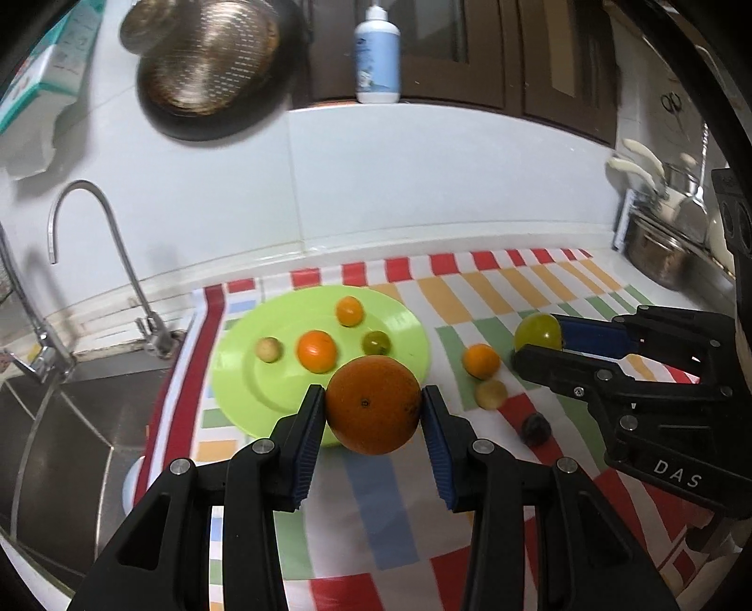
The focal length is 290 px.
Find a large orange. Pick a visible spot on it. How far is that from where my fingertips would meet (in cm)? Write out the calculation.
Where the fingertips would meet: at (372, 394), depth ≈ 13.1 cm
Large orange: at (374, 404), depth ≈ 10.1 cm
Forward = object depth − fingertip depth = 10.1 − 13.1 = -3.0 cm
Right of the fingertips ≈ 0.1 cm
Down from the fingertips ≈ -0.4 cm
Distance = √(forward² + right² + down²) = √((-3.0)² + 0.1² + (-0.4)²) = 3.0 cm
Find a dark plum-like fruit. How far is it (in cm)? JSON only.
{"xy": [536, 428], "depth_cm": 19.0}
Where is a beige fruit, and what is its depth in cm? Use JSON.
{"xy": [491, 394], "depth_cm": 22.2}
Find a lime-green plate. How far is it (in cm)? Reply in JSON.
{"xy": [249, 381], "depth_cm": 25.6}
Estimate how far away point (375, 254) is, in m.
0.411
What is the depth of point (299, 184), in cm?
34.0
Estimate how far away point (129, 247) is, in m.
0.312
